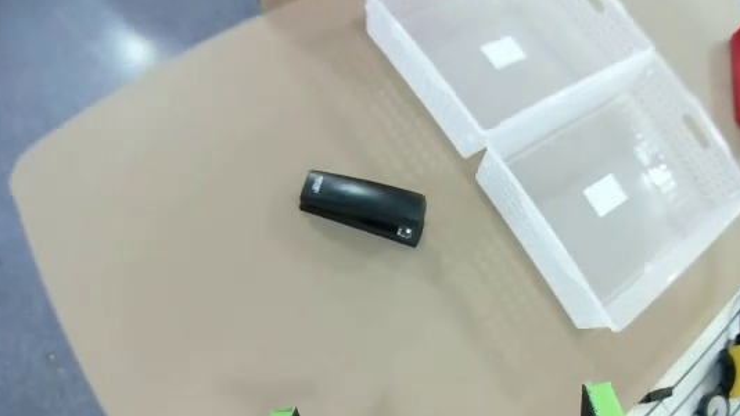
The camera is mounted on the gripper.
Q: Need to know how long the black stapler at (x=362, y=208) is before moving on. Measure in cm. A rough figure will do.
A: 11
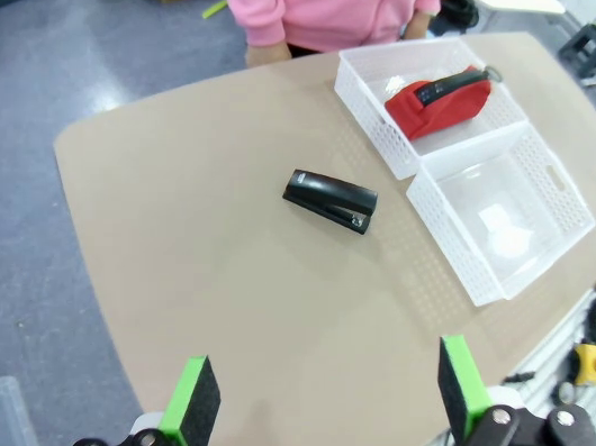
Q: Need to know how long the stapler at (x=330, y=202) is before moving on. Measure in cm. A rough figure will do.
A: 11
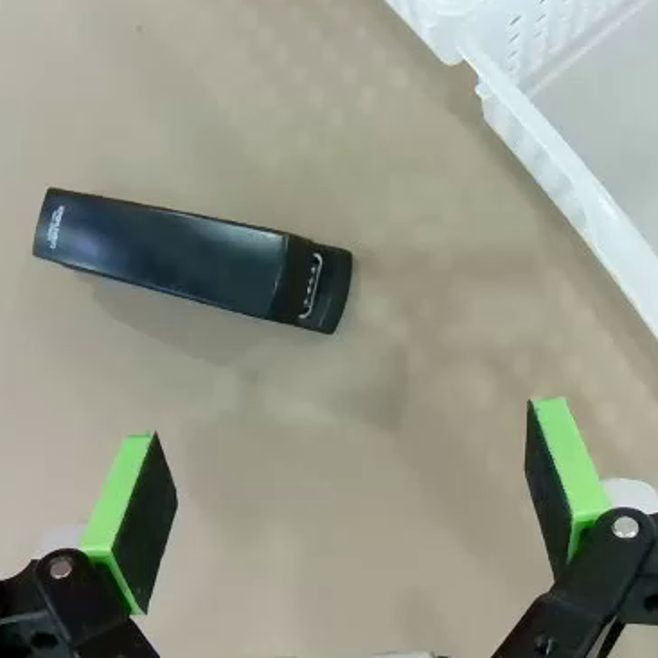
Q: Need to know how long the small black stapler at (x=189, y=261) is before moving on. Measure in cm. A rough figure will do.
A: 12
